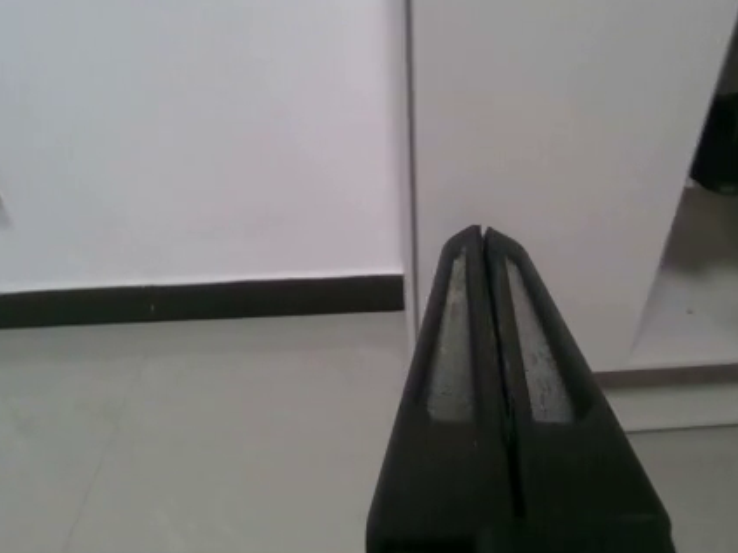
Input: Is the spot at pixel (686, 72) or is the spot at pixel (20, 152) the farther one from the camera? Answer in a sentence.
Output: Between the spot at pixel (686, 72) and the spot at pixel (20, 152), the one lying at greater depth is the spot at pixel (20, 152).
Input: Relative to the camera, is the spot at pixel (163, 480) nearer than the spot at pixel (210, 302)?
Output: yes
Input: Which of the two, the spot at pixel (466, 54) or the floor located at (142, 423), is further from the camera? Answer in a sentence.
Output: Of the two, the spot at pixel (466, 54) and the floor located at (142, 423), the farther is the floor located at (142, 423).
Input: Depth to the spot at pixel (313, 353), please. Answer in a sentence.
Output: From the viewpoint of this photo, the spot at pixel (313, 353) is 75.0 cm away.
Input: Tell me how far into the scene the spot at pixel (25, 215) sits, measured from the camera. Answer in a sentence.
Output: The camera is separated from the spot at pixel (25, 215) by 71.9 cm.
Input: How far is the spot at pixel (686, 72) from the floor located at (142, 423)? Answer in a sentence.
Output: Going straight from the spot at pixel (686, 72) to the floor located at (142, 423) covers 66.8 cm.
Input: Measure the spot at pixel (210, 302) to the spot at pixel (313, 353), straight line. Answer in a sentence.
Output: The spot at pixel (210, 302) and the spot at pixel (313, 353) sit about 15.5 cm from each other.
